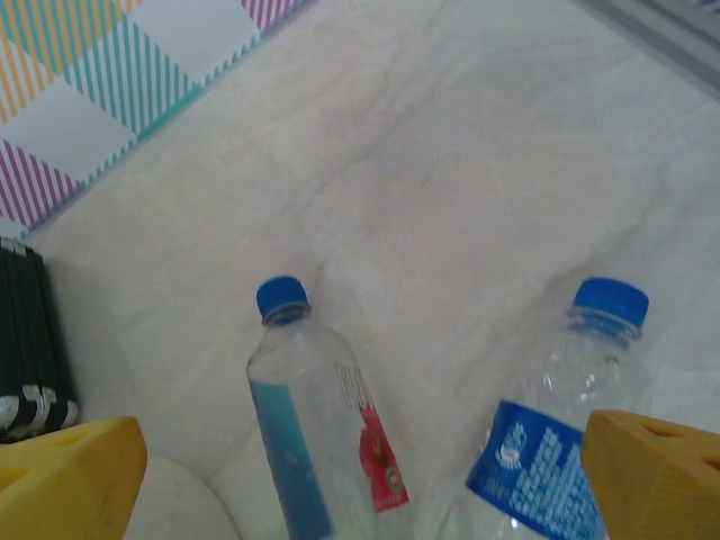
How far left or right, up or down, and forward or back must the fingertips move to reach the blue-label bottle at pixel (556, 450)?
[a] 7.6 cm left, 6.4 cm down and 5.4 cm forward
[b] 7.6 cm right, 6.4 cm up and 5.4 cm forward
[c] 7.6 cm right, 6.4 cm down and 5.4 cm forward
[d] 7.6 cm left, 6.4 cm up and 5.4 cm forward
c
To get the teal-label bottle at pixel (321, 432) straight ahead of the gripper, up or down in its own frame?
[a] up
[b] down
b
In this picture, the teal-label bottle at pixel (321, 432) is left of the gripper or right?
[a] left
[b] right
a
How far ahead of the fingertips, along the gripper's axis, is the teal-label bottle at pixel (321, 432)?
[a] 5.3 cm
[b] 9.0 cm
b
